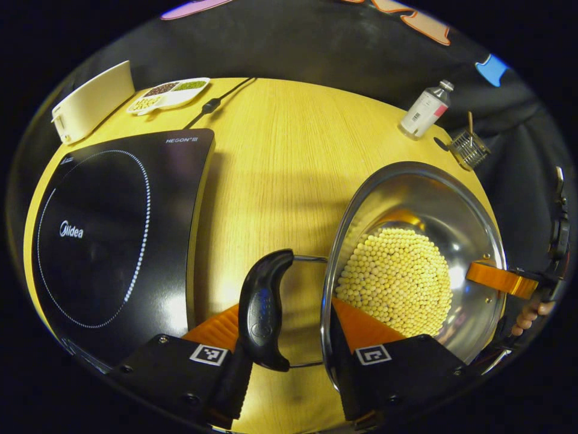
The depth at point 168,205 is 126 millimeters.
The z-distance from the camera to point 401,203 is 178 millimeters.
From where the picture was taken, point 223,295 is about 153 millimeters away.
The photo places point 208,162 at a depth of 161 millimeters.
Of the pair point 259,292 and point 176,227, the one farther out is point 176,227.
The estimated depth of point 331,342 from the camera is 77 millimeters.
